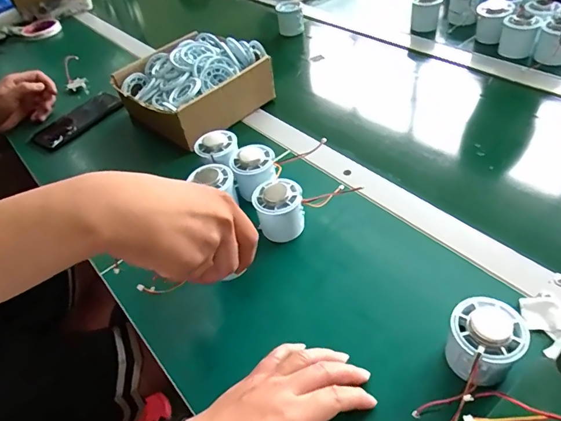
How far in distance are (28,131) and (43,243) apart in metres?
0.56

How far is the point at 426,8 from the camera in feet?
2.67

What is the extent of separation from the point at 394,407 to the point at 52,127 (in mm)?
709

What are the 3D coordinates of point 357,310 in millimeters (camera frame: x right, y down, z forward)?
(75, 98, 408)

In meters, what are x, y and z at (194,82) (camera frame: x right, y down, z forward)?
(-0.131, -0.196, 0.639)

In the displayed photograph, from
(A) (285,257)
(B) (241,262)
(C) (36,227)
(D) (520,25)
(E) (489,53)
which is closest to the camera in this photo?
(C) (36,227)

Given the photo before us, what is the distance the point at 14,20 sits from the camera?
1.24 metres

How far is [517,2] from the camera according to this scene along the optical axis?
2.476 feet

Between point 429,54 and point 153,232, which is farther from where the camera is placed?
point 429,54

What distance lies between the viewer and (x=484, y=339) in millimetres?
319

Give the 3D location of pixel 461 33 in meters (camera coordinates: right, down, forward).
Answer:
(0.356, -0.347, 0.824)

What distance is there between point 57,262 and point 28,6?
129.1cm

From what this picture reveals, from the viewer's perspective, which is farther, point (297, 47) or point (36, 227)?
point (297, 47)

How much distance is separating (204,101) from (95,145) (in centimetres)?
24.9

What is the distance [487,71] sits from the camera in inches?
31.29

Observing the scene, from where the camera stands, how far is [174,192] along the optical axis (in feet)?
1.03

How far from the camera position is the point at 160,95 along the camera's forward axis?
2.207ft

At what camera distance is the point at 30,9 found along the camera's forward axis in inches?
49.01

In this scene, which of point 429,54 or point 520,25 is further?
point 429,54

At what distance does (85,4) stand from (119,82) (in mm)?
695

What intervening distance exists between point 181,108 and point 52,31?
858mm

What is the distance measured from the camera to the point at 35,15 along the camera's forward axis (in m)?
1.27

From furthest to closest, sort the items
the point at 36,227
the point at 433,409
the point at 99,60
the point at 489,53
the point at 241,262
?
the point at 99,60, the point at 489,53, the point at 241,262, the point at 433,409, the point at 36,227
